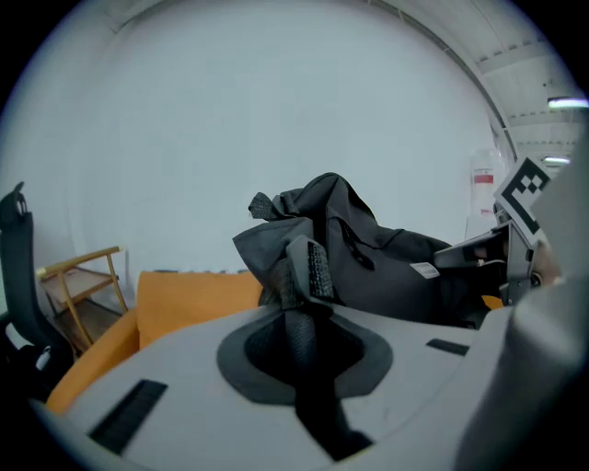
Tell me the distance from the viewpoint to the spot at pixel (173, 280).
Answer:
Roughly 31.7 cm
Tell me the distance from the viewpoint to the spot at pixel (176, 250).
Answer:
Roughly 42.3 cm
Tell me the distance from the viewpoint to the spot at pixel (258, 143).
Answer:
Roughly 39.6 cm
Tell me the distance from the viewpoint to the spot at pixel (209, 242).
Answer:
Roughly 43.9 cm
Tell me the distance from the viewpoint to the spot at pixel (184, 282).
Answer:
Roughly 31.9 cm
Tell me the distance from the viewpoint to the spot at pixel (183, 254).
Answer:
Roughly 43.1 cm
